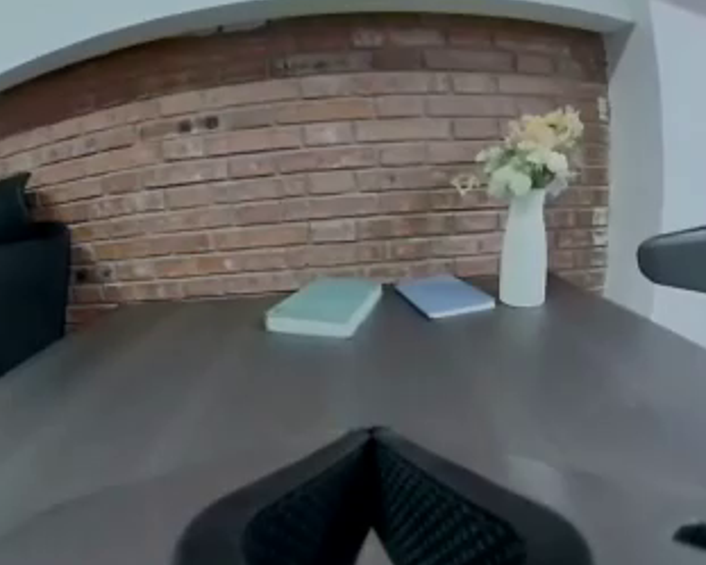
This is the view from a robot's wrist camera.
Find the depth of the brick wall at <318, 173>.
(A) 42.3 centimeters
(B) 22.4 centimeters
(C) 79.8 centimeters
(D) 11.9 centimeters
C
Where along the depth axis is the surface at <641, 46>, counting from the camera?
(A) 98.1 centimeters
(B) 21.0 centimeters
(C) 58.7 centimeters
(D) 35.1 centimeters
C
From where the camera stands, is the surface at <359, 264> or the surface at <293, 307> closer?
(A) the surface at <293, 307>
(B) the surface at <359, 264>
A
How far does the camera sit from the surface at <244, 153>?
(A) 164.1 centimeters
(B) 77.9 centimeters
B
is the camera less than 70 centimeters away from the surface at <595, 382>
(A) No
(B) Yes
B
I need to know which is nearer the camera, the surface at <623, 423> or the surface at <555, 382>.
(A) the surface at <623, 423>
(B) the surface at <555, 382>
A
